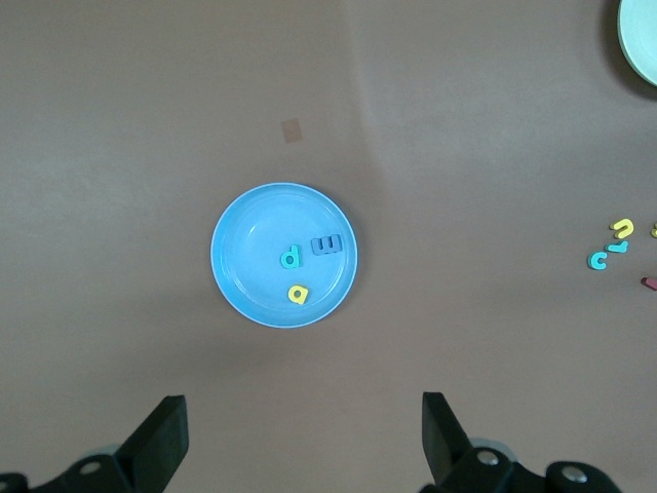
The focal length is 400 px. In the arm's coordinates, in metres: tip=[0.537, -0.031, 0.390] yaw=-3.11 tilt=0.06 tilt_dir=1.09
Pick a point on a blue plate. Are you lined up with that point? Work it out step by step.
Blue plate: at (250, 261)
Where the gripper would land: (332, 256)
Gap right in the picture ≈ -0.113 m
Gap up in the picture ≈ -0.004 m
Picture right, in the arm's axes = (cos(yaw), sin(yaw)) = (cos(-3.11), sin(-3.11)) = (-1.000, -0.032)
Picture up, in the arm's axes = (-sin(yaw), cos(yaw)) = (0.032, -1.000)
Move = gap right × picture right + gap up × picture up = -0.113 × (-1.000, -0.032) + (-0.004) × (0.032, -1.000) = (0.113, 0.008) m
New position = tip + move = (0.537, -0.031) + (0.113, 0.008) = (0.650, -0.023) m
Distance to move = √(0.113² + 0.008²) = 0.113 m
Lined up (within 0.02 m)? 0.113 ≥ 0.02, so no
